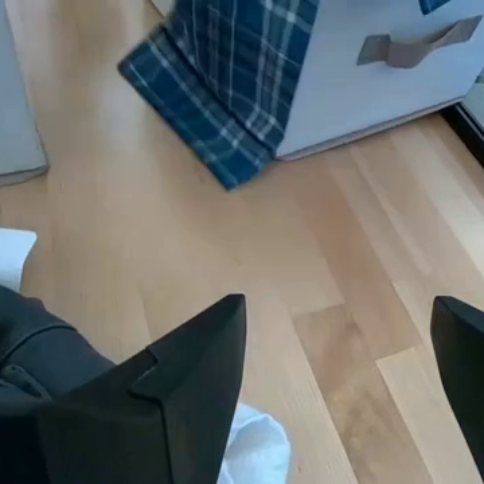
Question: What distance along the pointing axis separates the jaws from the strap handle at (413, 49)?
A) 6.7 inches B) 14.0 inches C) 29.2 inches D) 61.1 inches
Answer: B

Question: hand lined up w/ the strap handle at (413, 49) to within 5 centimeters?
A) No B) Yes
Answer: A

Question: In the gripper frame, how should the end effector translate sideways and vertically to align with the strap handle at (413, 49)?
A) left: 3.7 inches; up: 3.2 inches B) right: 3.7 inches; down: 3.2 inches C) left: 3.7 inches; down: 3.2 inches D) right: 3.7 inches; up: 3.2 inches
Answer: D

